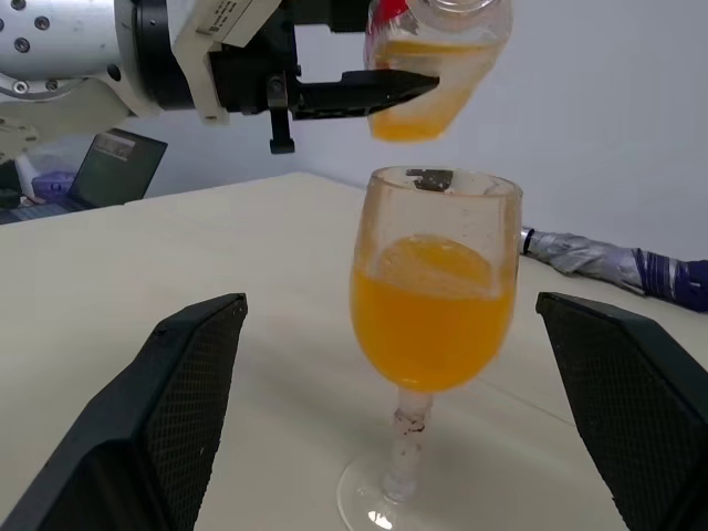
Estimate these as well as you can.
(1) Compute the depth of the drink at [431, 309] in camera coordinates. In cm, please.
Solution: The depth of the drink at [431, 309] is 17.8 centimetres.
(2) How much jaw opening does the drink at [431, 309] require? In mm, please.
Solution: A gripper closing on the drink at [431, 309] needs an opening of about 72 millimetres.
